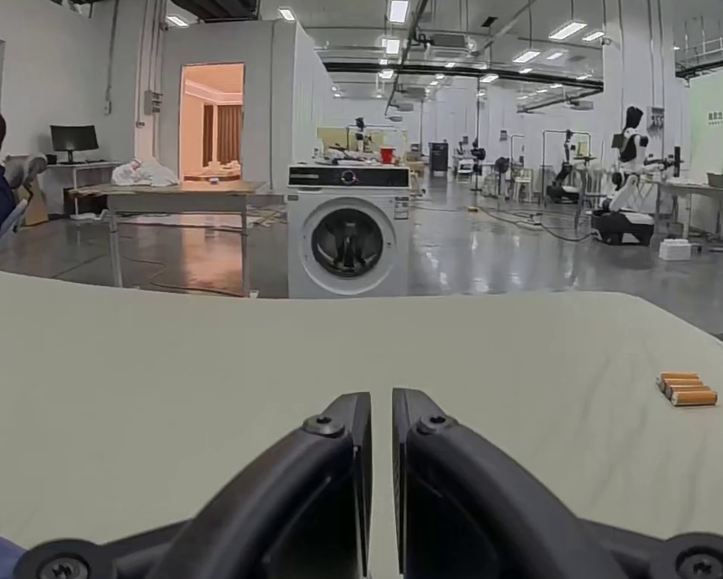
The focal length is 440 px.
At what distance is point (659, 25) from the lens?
16.571 feet

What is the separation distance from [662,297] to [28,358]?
335.7 centimetres

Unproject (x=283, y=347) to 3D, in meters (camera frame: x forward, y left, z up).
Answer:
(0.772, 0.138, -0.106)

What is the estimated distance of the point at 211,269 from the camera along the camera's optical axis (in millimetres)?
3389

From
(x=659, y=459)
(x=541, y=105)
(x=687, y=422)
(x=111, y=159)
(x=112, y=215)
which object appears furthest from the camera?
(x=541, y=105)

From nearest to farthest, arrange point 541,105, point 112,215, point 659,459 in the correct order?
point 659,459, point 112,215, point 541,105

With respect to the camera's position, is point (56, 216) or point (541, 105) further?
point (541, 105)

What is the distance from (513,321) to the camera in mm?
879

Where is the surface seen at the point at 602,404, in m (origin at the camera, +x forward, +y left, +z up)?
(0.559, -0.340, -0.179)

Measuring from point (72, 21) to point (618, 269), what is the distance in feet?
25.183

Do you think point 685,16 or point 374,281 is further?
point 685,16

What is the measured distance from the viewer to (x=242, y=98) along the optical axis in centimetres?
641.6

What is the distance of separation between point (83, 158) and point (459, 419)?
6649mm

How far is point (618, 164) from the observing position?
4.245m

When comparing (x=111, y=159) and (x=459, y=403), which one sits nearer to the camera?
(x=459, y=403)

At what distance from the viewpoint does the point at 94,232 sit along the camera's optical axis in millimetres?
4654

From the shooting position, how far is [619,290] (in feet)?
9.358

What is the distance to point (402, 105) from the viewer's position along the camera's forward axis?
747.5 cm

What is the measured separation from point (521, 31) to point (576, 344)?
857.9 cm

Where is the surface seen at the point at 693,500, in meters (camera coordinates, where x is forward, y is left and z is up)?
(0.349, -0.344, -0.248)

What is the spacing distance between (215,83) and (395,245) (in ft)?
20.407

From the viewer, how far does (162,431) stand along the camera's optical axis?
1.679 feet

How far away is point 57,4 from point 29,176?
554.4 centimetres
